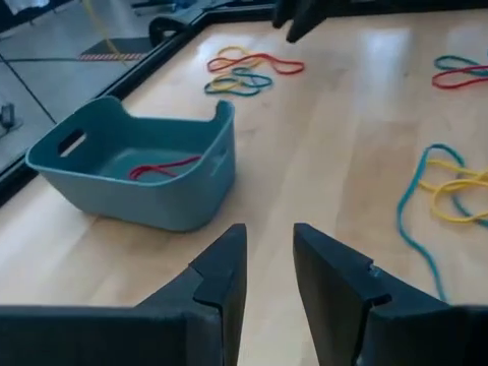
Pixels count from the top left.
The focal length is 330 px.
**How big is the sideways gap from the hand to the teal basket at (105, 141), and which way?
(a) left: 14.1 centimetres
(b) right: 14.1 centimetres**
(a)

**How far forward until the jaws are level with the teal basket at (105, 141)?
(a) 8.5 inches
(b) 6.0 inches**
(a)

